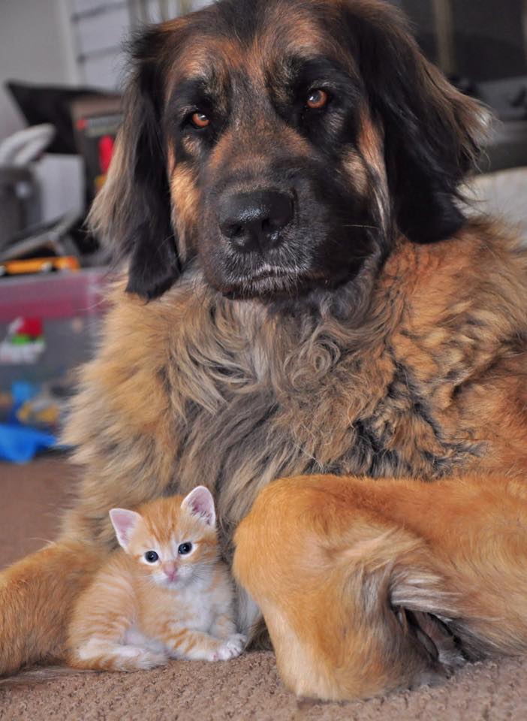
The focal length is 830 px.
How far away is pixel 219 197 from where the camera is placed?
1.37m

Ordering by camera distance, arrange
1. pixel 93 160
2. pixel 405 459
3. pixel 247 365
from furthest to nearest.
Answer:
pixel 93 160
pixel 247 365
pixel 405 459

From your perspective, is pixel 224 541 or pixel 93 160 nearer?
pixel 224 541

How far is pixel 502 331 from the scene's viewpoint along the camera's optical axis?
139 centimetres

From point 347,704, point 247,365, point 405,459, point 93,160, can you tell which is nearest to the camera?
point 347,704

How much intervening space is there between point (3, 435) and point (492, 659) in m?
2.54

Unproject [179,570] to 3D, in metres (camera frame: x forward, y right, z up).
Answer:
(1.30, -0.13, -0.33)

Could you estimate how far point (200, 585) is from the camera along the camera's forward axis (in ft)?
4.34

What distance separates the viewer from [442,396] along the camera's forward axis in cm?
133

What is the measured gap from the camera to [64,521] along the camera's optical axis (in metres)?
1.60

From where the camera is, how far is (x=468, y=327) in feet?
4.57

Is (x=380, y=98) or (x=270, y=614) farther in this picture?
(x=380, y=98)

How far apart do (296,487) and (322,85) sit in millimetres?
714

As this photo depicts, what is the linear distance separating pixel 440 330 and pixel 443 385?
4.0 inches

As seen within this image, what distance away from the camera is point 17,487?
275 cm

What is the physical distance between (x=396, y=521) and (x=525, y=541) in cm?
18

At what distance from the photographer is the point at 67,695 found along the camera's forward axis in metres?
1.18

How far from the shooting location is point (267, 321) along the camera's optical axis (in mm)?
1570

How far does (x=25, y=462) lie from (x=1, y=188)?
2038 mm

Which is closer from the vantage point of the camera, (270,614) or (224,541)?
(270,614)

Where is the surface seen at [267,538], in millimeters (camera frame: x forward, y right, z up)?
(1135, 6, -242)

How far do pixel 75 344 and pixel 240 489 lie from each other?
7.05 feet

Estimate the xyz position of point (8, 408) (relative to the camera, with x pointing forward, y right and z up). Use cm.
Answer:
(358, -109, -21)
